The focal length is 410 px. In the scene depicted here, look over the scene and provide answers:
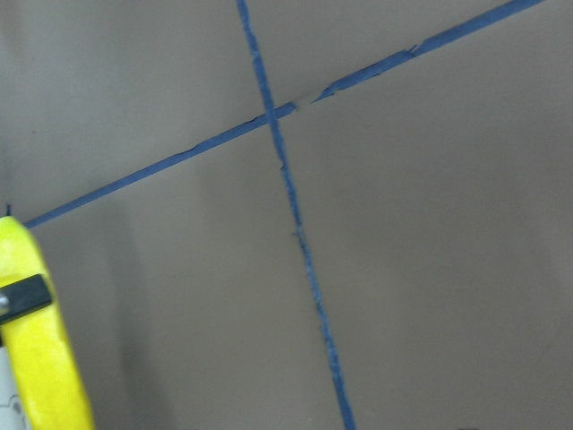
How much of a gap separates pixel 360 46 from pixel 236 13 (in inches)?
5.17

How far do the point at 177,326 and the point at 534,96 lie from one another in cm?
37.1

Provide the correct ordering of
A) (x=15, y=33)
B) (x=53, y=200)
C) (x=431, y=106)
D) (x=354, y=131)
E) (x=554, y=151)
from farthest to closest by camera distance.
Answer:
1. (x=15, y=33)
2. (x=53, y=200)
3. (x=354, y=131)
4. (x=431, y=106)
5. (x=554, y=151)

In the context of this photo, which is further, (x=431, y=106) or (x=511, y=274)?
(x=431, y=106)

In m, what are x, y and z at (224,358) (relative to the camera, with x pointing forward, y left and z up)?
(0.398, 0.061, -0.139)

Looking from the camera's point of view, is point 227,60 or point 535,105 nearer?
point 535,105

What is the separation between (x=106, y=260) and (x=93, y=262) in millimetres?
22

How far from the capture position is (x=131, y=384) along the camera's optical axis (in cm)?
44.9

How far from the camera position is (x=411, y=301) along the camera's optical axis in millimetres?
324

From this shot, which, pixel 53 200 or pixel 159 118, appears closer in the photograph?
pixel 159 118

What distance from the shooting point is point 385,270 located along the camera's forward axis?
1.091 ft

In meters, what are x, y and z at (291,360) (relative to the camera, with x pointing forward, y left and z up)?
(0.367, -0.003, -0.130)

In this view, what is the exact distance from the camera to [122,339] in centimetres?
45.5

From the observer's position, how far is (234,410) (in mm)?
392

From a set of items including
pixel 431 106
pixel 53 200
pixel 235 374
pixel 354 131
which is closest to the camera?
pixel 431 106

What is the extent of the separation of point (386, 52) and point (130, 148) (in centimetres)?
28.4

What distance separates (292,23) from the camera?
1.213 ft

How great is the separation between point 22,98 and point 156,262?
0.305m

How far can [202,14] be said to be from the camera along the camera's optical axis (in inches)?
16.22

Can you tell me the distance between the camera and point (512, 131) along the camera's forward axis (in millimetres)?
295

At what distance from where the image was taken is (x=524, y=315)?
29.1 cm

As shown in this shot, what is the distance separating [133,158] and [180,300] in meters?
0.162

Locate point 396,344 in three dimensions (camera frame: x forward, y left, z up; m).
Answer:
(0.328, -0.086, -0.104)
